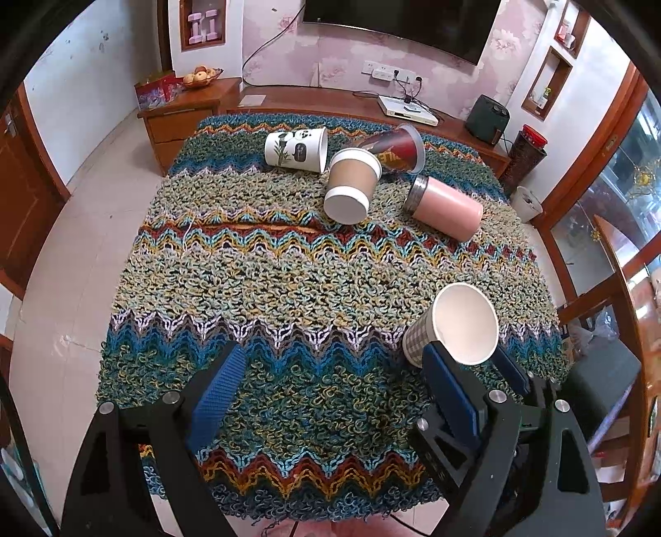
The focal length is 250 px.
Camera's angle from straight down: 31 degrees
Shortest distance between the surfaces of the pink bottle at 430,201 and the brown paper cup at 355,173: 4.4 centimetres
